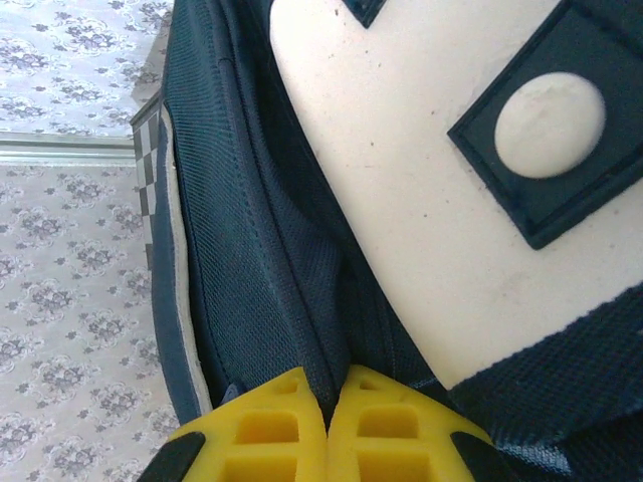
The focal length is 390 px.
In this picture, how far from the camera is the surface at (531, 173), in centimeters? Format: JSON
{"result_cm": 5.4}
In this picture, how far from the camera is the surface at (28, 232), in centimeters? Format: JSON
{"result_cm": 58.7}
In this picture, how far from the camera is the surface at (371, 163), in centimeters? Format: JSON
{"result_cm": 7.5}
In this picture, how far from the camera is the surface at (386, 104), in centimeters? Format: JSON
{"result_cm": 7.0}
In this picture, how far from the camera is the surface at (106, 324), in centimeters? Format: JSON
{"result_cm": 61.6}
